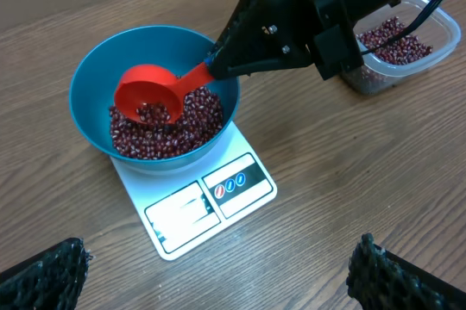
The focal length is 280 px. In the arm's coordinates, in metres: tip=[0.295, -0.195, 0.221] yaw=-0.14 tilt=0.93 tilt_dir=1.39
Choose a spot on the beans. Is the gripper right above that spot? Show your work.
Beans: pixel (197, 120)
Where the gripper would land: (209, 283)
Gap right in the picture ≈ -0.020 m
Gap up in the picture ≈ 0.164 m
Picture right, in the arm's axes = (cos(yaw), sin(yaw)) = (cos(-0.14), sin(-0.14)) = (0.990, -0.140)
Picture up, in the arm's axes = (-sin(yaw), cos(yaw)) = (0.140, 0.990)
Move = gap right × picture right + gap up × picture up = -0.020 × (0.990, -0.140) + 0.164 × (0.140, 0.990) = (0.003, 0.165) m
Target = tip + move = (0.295, -0.195) + (0.003, 0.165) = (0.298, -0.030) m
Distance to move = √(0.003² + 0.165²) = 0.165 m
Lined up (within 0.02 m)? 0.165 ≥ 0.02, so no
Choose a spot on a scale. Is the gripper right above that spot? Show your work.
Scale: pixel (197, 207)
Where the gripper would land: (209, 283)
Gap right in the picture ≈ -0.016 m
Gap up in the picture ≈ 0.078 m
Picture right, in the arm's axes = (cos(yaw), sin(yaw)) = (cos(-0.14), sin(-0.14)) = (0.990, -0.140)
Picture up, in the arm's axes = (-sin(yaw), cos(yaw)) = (0.140, 0.990)
Move = gap right × picture right + gap up × picture up = -0.016 × (0.990, -0.140) + 0.078 × (0.140, 0.990) = (-0.005, 0.079) m
Target = tip + move = (0.295, -0.195) + (-0.005, 0.079) = (0.290, -0.116) m
Distance to move = √((-0.005)² + 0.079²) = 0.079 m
Lined up (within 0.02 m)? 0.079 ≥ 0.02, so no
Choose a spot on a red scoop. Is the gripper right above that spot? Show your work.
Red scoop: pixel (149, 95)
Where the gripper would land: (209, 283)
Gap right in the picture ≈ -0.062 m
Gap up in the picture ≈ 0.155 m
Picture right, in the arm's axes = (cos(yaw), sin(yaw)) = (cos(-0.14), sin(-0.14)) = (0.990, -0.140)
Picture up, in the arm's axes = (-sin(yaw), cos(yaw)) = (0.140, 0.990)
Move = gap right × picture right + gap up × picture up = -0.062 × (0.990, -0.140) + 0.155 × (0.140, 0.990) = (-0.040, 0.162) m
Target = tip + move = (0.295, -0.195) + (-0.040, 0.162) = (0.255, -0.033) m
Distance to move = √((-0.040)² + 0.162²) = 0.167 m
Lined up (within 0.02 m)? 0.167 ≥ 0.02, so no
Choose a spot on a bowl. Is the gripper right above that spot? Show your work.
Bowl: pixel (85, 77)
Where the gripper would land: (209, 283)
Gap right in the picture ≈ -0.136 m
Gap up in the picture ≈ 0.187 m
Picture right, in the arm's axes = (cos(yaw), sin(yaw)) = (cos(-0.14), sin(-0.14)) = (0.990, -0.140)
Picture up, in the arm's axes = (-sin(yaw), cos(yaw)) = (0.140, 0.990)
Move = gap right × picture right + gap up × picture up = -0.136 × (0.990, -0.140) + 0.187 × (0.140, 0.990) = (-0.108, 0.204) m
Target = tip + move = (0.295, -0.195) + (-0.108, 0.204) = (0.187, 0.009) m
Distance to move = √((-0.108)² + 0.204²) = 0.231 m
Lined up (within 0.02 m)? 0.231 ≥ 0.02, so no
